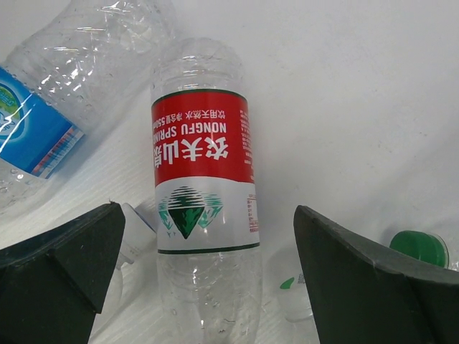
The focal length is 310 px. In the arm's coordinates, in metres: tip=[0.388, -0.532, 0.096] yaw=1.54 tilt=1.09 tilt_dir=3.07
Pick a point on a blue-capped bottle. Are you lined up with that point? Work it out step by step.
Blue-capped bottle: pixel (51, 93)
Going straight down, the gripper lands at: (206, 212)
Offset right in the picture ≈ -0.091 m
Offset up in the picture ≈ 0.068 m
Picture right, in the arm's axes = (cos(yaw), sin(yaw)) = (cos(1.54), sin(1.54)) = (0.031, 1.000)
Picture up, in the arm's axes = (-sin(yaw), cos(yaw)) = (-1.000, 0.031)
Move = offset right × picture right + offset up × picture up = -0.091 × (0.031, 1.000) + 0.068 × (-1.000, 0.031) = (-0.071, -0.089) m
Target = tip + move = (0.388, -0.532) + (-0.071, -0.089) = (0.317, -0.621) m
Distance to move = √((-0.071)² + (-0.089)²) = 0.114 m
Lined up (within 0.02 m)? 0.114 ≥ 0.02, so no
